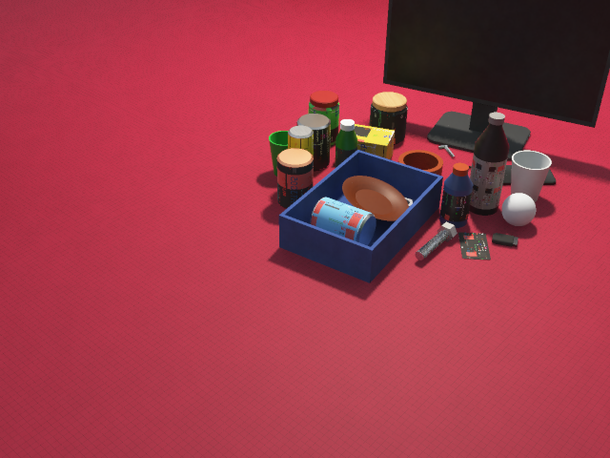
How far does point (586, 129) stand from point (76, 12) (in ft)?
5.406

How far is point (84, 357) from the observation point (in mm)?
1247

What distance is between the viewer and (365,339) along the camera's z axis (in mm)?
1286

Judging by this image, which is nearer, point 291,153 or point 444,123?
point 291,153

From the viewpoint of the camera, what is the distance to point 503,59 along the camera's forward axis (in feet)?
5.682

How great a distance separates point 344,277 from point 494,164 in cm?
38.2

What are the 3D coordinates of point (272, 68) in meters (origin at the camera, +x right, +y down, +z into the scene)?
(-0.093, -0.456, 2.186)

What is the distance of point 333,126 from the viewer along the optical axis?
5.855 ft

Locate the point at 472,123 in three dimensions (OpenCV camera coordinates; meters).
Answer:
(0.404, -0.254, 1.860)

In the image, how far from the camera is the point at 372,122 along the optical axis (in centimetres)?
181.2

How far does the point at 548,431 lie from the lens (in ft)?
3.707

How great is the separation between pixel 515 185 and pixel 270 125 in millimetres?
623

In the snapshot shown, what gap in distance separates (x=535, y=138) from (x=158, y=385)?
112.3cm

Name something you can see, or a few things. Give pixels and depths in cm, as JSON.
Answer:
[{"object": "bottle", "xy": [489, 167], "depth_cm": 152.2}, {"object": "plug", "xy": [504, 239], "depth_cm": 150.0}]

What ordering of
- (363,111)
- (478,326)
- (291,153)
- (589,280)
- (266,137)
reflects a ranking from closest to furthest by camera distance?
(478,326) → (589,280) → (291,153) → (266,137) → (363,111)

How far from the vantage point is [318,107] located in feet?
5.758

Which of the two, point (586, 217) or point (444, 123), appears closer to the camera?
point (586, 217)

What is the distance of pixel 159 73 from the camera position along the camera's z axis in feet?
7.048
